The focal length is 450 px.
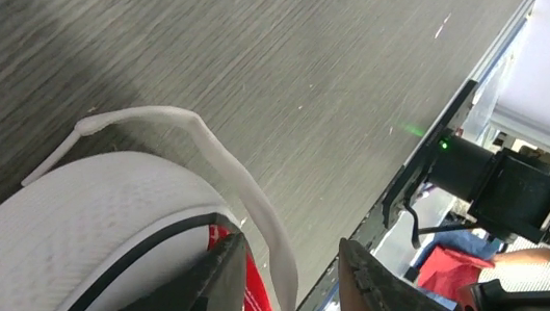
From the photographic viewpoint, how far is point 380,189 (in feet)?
1.441

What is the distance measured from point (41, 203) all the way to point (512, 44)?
678 mm

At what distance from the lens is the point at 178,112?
0.496 feet

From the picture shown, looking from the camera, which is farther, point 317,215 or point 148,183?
point 317,215

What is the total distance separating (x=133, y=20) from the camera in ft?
0.415

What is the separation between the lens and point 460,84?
49.8 centimetres

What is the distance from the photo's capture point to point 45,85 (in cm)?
11.5

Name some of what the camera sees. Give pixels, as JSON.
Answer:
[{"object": "loose white lace", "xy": [267, 218]}]

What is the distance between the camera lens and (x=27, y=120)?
11.5 centimetres

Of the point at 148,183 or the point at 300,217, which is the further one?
the point at 300,217

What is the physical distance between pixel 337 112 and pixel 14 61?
18.6 centimetres

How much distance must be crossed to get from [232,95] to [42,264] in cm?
10.4

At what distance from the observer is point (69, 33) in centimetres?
11.4

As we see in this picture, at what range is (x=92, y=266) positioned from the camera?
0.297 feet

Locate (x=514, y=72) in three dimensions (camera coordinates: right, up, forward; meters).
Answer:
(0.401, 0.139, 0.739)

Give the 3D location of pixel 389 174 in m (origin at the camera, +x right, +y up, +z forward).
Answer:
(0.112, -0.018, 0.434)

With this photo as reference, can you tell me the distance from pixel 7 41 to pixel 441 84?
39.9cm

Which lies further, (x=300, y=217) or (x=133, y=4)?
(x=300, y=217)
